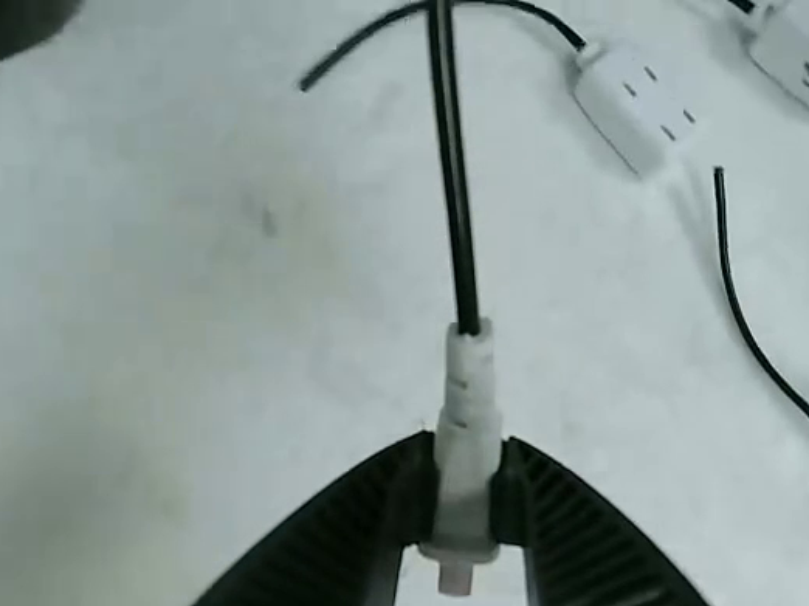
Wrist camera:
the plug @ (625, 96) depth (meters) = 0.270
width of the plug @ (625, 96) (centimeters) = 3.5
